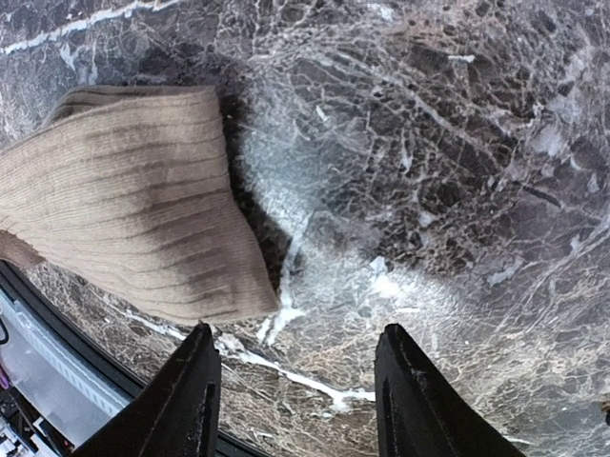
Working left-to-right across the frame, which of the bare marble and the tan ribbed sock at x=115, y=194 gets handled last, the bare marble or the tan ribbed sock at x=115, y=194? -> The bare marble.
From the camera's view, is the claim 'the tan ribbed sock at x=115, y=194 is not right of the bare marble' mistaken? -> No.
